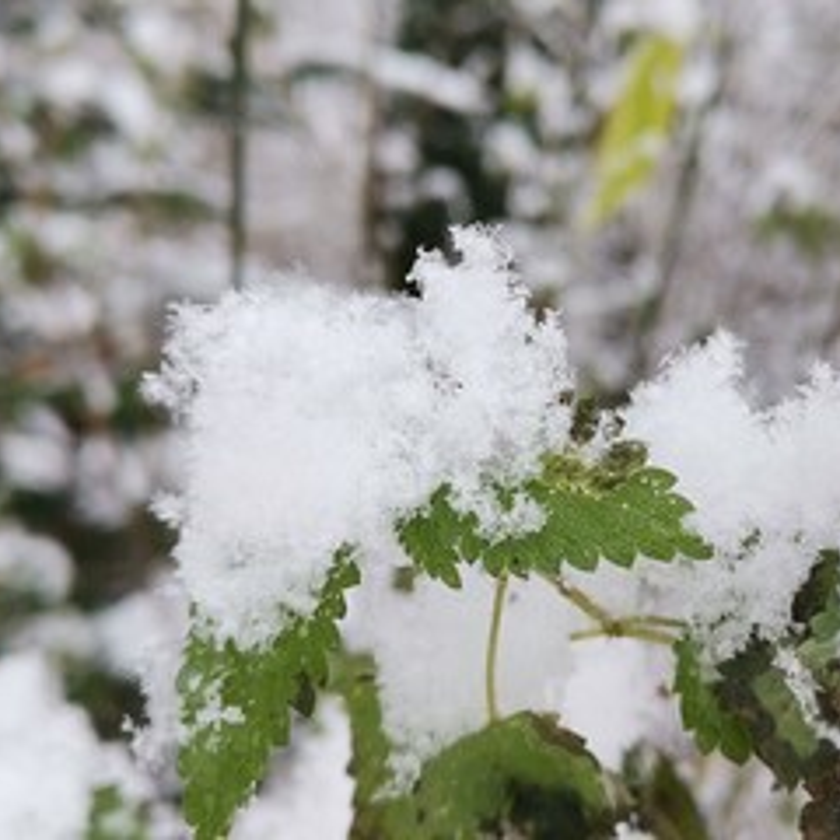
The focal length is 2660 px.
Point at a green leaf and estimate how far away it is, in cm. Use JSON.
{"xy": [572, 523], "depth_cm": 26.6}
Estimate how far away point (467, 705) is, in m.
0.299
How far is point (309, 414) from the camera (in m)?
0.275
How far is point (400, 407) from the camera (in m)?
0.274
